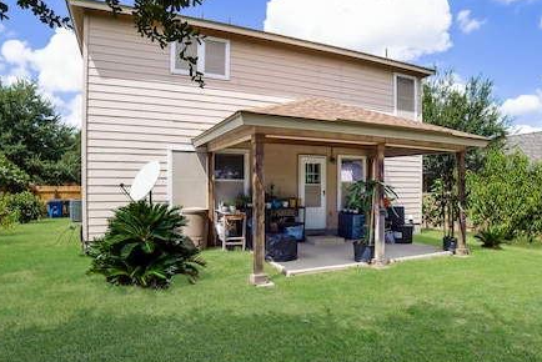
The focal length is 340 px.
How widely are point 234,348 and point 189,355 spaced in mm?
375

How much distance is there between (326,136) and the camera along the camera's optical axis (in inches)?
220

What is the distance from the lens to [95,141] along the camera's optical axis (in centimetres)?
682

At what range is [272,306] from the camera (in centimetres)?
395

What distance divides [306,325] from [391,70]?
8.79 meters

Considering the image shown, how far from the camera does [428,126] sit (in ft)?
22.6

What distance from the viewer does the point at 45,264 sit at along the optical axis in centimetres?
582

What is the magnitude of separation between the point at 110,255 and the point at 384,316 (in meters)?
3.75

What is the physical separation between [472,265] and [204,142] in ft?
18.6

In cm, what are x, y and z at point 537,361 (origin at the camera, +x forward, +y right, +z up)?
(272, 212, -144)

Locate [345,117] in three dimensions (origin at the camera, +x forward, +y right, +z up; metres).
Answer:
(5.73, 1.26, 1.07)

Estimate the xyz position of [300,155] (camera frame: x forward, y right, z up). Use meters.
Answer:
(8.77, 0.76, 0.67)

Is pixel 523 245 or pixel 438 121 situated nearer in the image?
pixel 523 245

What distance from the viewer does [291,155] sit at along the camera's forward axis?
869cm

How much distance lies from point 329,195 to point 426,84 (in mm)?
11937

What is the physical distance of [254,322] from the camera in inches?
136

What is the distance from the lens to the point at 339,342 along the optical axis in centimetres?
301

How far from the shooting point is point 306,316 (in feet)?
12.0

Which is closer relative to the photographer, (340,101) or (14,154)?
(340,101)

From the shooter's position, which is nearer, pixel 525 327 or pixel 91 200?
pixel 525 327

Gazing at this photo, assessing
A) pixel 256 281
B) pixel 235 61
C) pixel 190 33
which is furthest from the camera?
pixel 235 61

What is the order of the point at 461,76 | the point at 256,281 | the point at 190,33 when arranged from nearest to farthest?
the point at 190,33 → the point at 256,281 → the point at 461,76

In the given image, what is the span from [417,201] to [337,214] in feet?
9.86
